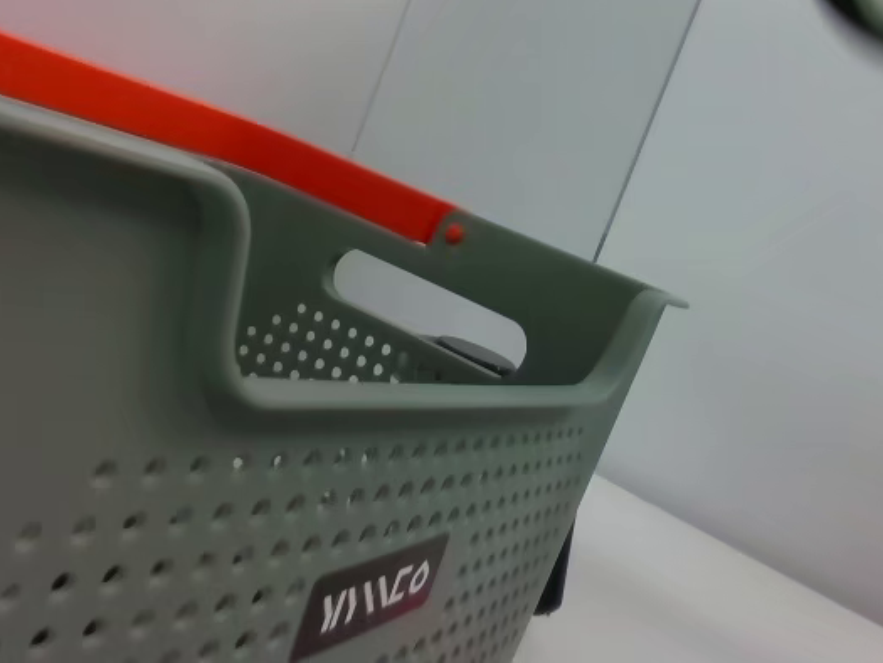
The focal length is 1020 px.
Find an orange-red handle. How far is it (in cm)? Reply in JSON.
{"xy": [27, 73], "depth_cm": 39.9}
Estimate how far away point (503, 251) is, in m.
0.45
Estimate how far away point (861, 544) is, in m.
0.81
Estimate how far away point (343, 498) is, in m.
0.23
